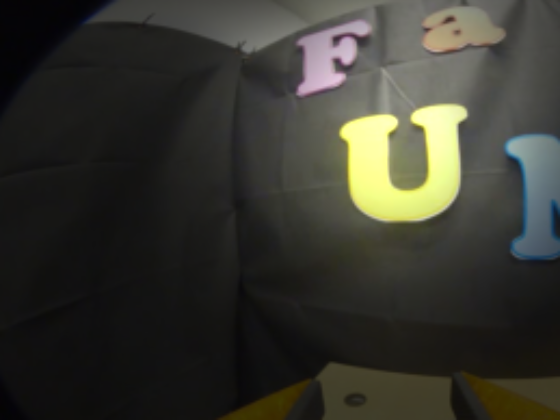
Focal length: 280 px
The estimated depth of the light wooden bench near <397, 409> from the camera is 46 cm.
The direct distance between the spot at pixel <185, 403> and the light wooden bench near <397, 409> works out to 81 cm.
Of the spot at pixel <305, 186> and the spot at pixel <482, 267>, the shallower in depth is the spot at pixel <482, 267>.
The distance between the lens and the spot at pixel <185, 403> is 80 cm.
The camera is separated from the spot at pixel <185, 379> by 85 cm.
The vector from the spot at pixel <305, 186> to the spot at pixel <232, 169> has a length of 46 cm.
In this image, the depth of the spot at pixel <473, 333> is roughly 52 cm.
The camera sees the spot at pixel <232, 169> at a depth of 126 cm.
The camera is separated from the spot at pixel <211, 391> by 91 cm.
